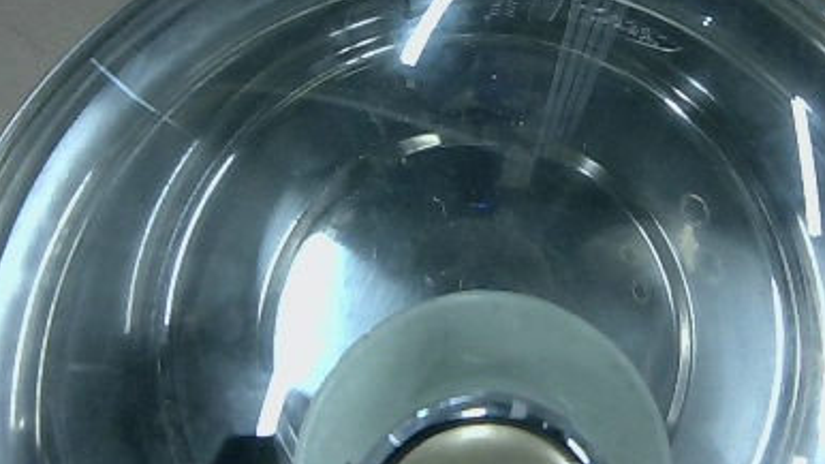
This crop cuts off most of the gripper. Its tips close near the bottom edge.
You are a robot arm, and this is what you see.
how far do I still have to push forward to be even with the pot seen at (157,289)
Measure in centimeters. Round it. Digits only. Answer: 10
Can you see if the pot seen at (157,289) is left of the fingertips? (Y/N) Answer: Y.
